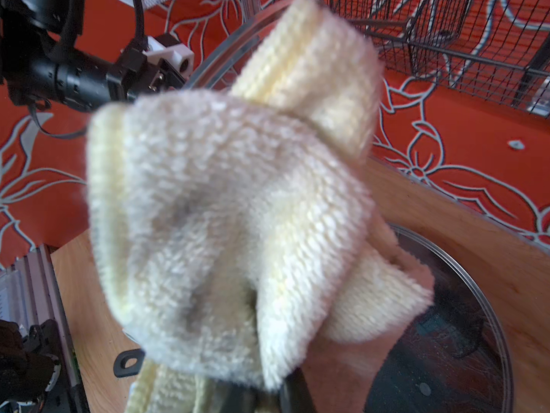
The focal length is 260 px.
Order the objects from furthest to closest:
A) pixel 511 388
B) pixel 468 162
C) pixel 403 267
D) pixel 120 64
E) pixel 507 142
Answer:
pixel 468 162, pixel 507 142, pixel 511 388, pixel 120 64, pixel 403 267

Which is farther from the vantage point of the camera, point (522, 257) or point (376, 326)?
point (522, 257)

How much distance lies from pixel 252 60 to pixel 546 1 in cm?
45.2

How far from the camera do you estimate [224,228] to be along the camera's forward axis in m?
0.064

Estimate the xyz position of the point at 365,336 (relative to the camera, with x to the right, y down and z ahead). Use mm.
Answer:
(29, 39, 82)

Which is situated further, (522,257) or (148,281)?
(522,257)

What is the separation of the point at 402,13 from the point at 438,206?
0.331m

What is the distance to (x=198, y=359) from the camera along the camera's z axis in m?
0.067

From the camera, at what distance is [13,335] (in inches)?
14.17

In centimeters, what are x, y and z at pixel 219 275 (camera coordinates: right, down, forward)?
(-1.5, 1.7, 6.7)

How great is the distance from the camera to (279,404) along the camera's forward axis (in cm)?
6.5

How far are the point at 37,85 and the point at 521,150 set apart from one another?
64.5cm

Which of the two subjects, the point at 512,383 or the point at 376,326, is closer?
the point at 376,326

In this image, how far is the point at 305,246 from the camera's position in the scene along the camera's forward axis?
63mm

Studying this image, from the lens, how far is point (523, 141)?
40.6 cm

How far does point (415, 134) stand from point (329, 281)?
22.17 inches

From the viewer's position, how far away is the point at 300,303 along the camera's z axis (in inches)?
2.59

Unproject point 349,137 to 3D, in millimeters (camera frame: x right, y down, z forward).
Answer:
(18, -16, 64)

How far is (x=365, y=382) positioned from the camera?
9.2cm

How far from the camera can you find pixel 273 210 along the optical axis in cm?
6.4

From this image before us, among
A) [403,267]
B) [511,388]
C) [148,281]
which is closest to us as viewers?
[148,281]

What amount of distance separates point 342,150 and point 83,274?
66.7cm

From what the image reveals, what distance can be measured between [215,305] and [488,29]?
49.6cm
